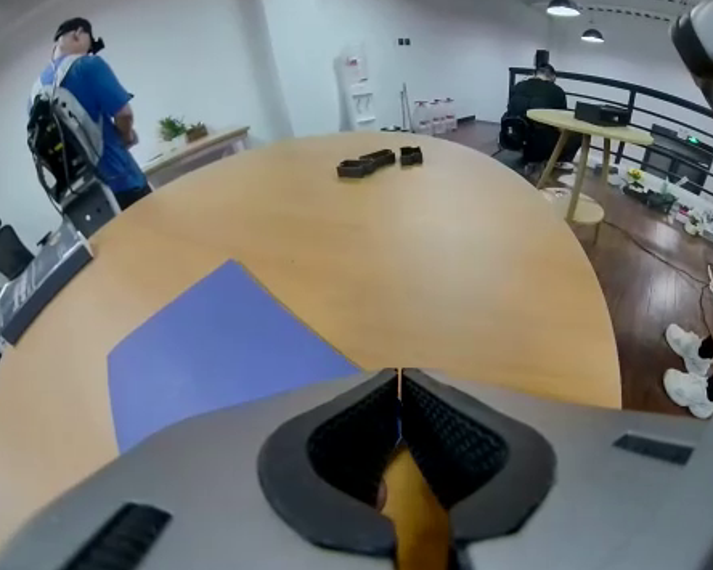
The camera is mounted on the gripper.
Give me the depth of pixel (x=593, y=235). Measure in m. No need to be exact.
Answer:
Measured from the camera, pixel (x=593, y=235) is 1.1 m away.
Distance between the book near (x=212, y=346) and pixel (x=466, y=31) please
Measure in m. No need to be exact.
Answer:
The real-world distance between the book near (x=212, y=346) and pixel (x=466, y=31) is approximately 5.0 m.
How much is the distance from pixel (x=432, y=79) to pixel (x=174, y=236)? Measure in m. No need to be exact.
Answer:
Pixel (x=432, y=79) and pixel (x=174, y=236) are 4.1 m apart.
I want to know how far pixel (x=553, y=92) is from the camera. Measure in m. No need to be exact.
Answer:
The depth at pixel (x=553, y=92) is 1.2 m.
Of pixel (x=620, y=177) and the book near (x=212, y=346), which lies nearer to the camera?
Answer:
Pixel (x=620, y=177) and the book near (x=212, y=346) differ in depth, and the closer of them is the book near (x=212, y=346).
